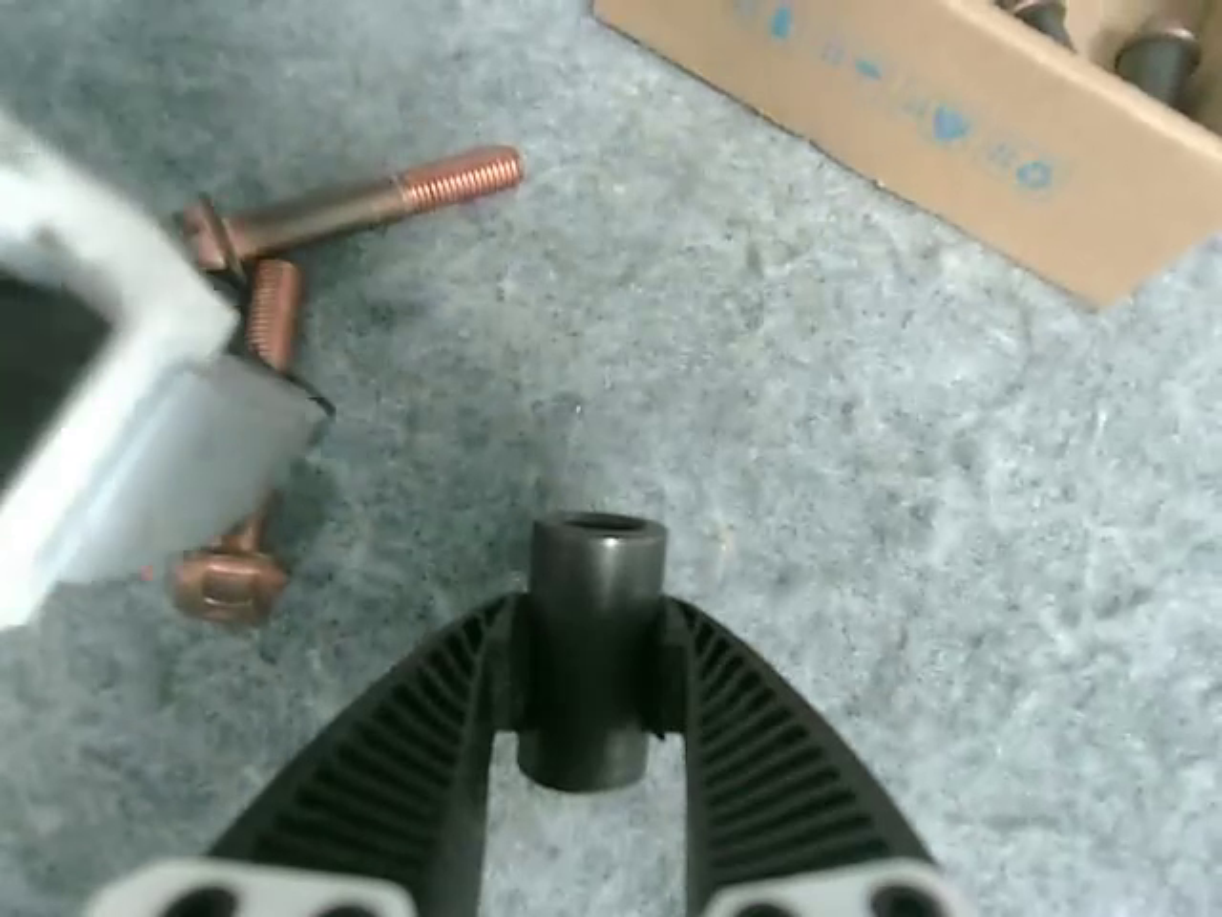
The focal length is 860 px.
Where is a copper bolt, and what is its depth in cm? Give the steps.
Position in the image: (222, 243)
Edge pixels: (188, 241), (520, 179)
Size in the image = √((520 - 188)² + (241 - 179)²) = 338 px
Actual size ≈ 7.0 cm
Depth = focal length · actual size / size in the image = 860 · 7.0 / 338 = 17.8 cm
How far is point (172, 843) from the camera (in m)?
0.14
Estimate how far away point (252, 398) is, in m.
0.09
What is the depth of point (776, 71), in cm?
20.3
